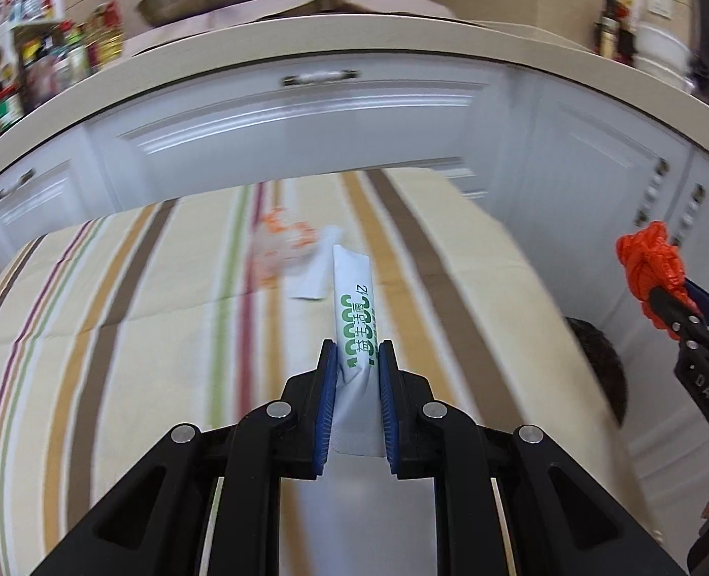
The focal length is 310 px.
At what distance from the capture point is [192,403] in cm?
17.6

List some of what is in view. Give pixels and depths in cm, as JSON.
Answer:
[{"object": "striped tablecloth", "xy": [130, 301], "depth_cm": 24.1}]

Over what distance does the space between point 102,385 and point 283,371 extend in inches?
6.10

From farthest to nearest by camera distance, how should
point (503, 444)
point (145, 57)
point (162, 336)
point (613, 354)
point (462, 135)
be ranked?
point (462, 135), point (613, 354), point (145, 57), point (162, 336), point (503, 444)

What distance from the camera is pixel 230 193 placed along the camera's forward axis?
0.373 m

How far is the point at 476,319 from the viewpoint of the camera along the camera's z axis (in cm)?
21.7

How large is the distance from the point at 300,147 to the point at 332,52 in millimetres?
171

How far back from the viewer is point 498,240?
11.17 inches

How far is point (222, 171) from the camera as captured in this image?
46.5 centimetres

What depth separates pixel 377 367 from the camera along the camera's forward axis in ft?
0.371

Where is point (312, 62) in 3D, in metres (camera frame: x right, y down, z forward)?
(-0.065, -0.340, 0.383)

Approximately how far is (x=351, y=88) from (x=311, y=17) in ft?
0.471

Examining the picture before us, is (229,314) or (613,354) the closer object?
(229,314)

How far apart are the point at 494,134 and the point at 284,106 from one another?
0.446m

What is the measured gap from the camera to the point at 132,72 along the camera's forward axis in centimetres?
28.2

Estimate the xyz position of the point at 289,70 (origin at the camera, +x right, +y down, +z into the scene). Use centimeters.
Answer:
(-10.0, -32.5, 38.3)

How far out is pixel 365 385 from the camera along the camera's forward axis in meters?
0.110

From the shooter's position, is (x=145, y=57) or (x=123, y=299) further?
(x=145, y=57)
